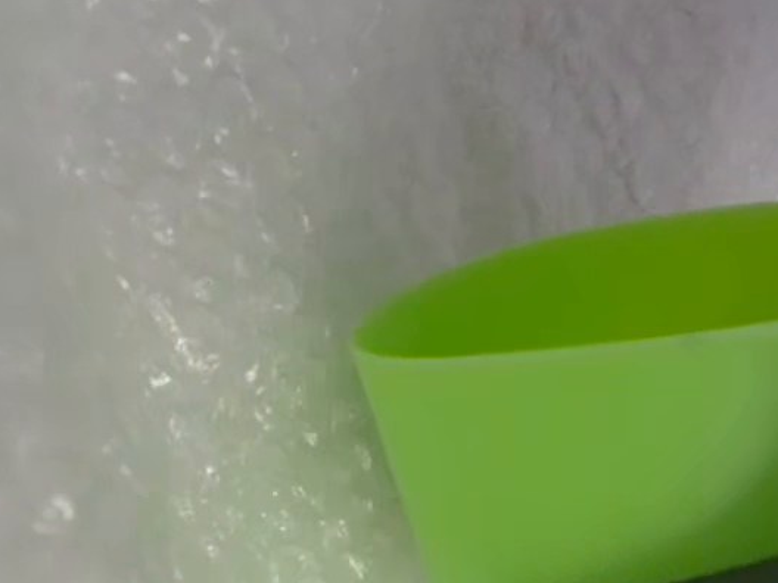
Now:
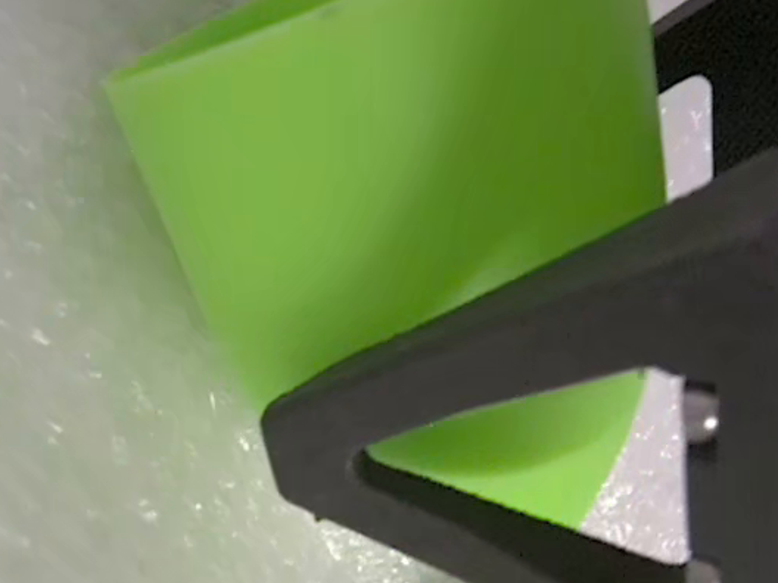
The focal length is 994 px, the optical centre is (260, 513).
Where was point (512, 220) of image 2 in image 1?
moved
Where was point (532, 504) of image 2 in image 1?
moved
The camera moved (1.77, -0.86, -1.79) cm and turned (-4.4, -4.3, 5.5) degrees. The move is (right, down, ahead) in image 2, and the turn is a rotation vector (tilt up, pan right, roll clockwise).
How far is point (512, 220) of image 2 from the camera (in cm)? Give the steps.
Same point in image 1: it moved, so can't triangulate
Depth by eye ~ 13.8 cm
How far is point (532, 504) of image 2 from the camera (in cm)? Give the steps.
Same point in image 1: it moved, so can't triangulate
Depth by eye ~ 15.8 cm
